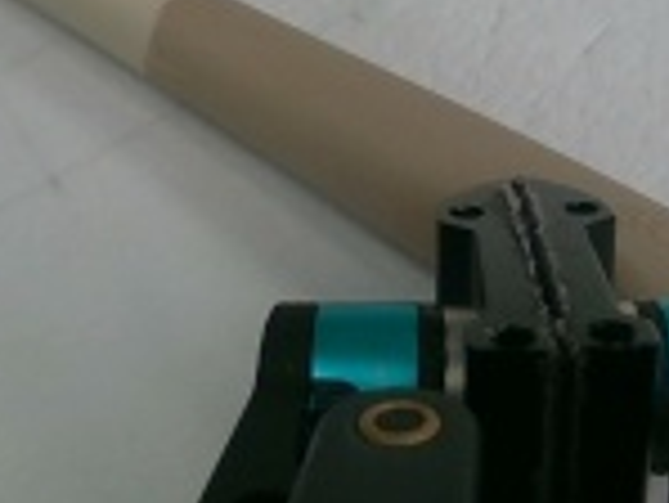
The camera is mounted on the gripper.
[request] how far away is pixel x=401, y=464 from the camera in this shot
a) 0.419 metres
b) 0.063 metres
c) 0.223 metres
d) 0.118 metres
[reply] b
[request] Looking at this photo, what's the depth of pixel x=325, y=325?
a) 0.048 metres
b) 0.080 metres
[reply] b
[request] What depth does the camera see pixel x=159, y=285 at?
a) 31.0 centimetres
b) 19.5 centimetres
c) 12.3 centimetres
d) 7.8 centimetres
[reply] c
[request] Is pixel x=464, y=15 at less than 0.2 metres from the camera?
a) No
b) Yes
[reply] b
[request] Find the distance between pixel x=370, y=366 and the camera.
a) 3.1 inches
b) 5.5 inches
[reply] a
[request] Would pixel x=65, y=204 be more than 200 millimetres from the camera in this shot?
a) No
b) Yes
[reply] a
